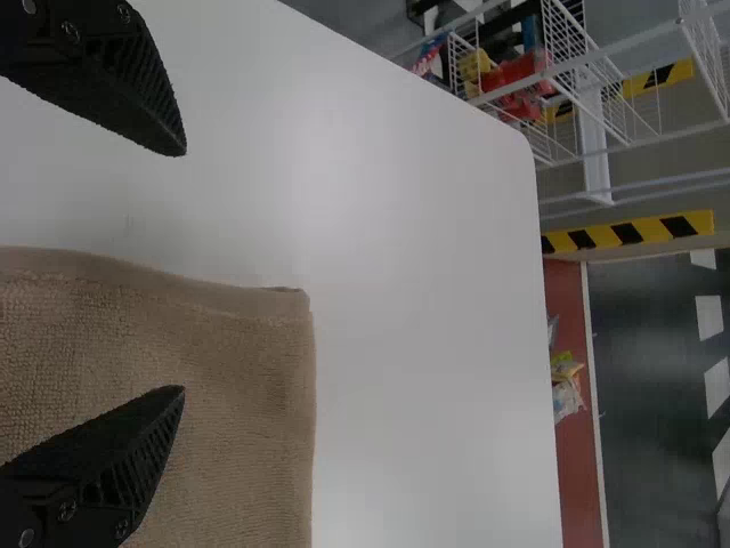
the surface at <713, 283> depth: 6.396 meters
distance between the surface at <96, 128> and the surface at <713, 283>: 8.060 meters
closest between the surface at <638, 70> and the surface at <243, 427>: the surface at <243, 427>
